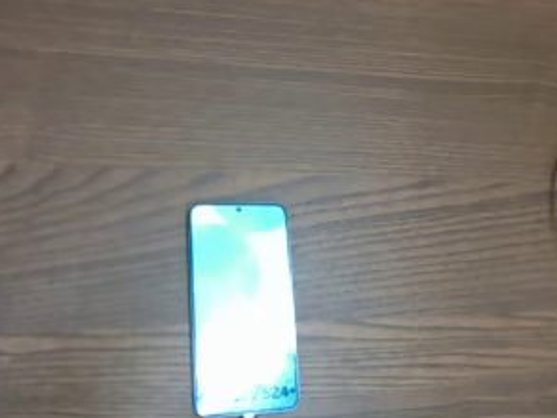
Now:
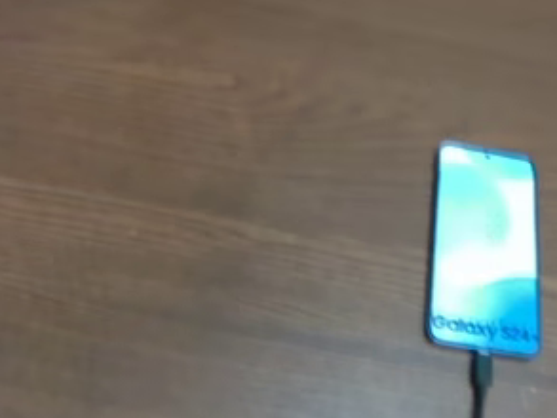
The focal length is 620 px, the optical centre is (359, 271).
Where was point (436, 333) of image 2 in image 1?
[203, 411]
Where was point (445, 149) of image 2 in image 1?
[196, 210]
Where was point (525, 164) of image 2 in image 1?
[276, 209]
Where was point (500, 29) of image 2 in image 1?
[245, 35]
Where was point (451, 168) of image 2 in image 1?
[203, 230]
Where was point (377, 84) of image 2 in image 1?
[115, 137]
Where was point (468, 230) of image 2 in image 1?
[225, 296]
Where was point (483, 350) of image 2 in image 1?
[248, 414]
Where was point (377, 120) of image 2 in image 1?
[121, 183]
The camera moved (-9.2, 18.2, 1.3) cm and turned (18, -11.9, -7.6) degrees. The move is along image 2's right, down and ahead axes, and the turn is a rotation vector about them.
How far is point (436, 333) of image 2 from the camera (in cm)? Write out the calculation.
Same point in image 1: (203, 411)
Lens distortion: small
Corrected for the turn = (203, 411) rotated by (-18, 11.9, 7.6) degrees = (292, 613)
Disparity in y = 613 - 333 = 280 px
Pixels from centre = 613 - 271 = 342 px
Depth = (focal length × move down - pixels from centre × move ahead) / disparity = (620 × 18.2 - 342 × 1.3) / 280 = (11284 - 444.6) / 280 = 10839.4 / 280 = 38.7 cm
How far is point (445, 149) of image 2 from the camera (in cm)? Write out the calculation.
Same point in image 1: (196, 210)
Lens distortion: small
Corrected for the turn = (196, 210) rotated by (-18, 11.9, 7.6) degrees = (324, 394)
Disparity in y = 394 - 149 = 245 px
Pixels from centre = 394 - 271 = 123 px
Depth = (focal length × move down - pixels from centre × move ahead) / disparity = (620 × 18.2 - 123 × 1.3) / 245 = (11284 - 159.9) / 245 = 11124.1 / 245 = 45.4 cm
